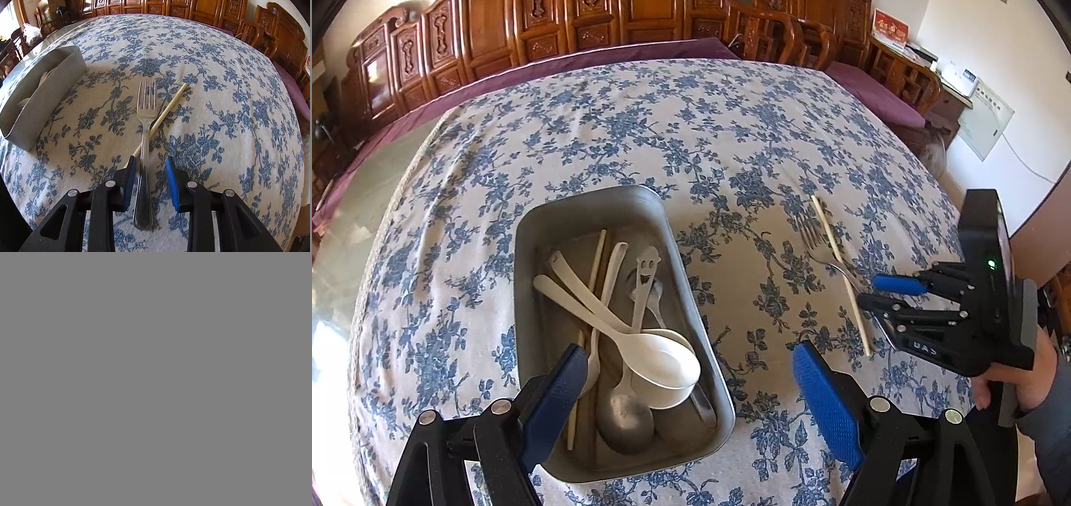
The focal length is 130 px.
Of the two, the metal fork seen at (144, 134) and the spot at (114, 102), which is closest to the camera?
The metal fork seen at (144, 134).
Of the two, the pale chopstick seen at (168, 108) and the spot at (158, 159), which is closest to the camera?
The spot at (158, 159).
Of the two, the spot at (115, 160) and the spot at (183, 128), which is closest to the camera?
The spot at (115, 160).
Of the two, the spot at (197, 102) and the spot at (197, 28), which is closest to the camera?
The spot at (197, 102).
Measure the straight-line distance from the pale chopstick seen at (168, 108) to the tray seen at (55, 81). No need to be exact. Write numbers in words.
Eighteen centimetres.
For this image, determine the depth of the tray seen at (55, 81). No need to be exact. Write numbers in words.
Fourteen centimetres.
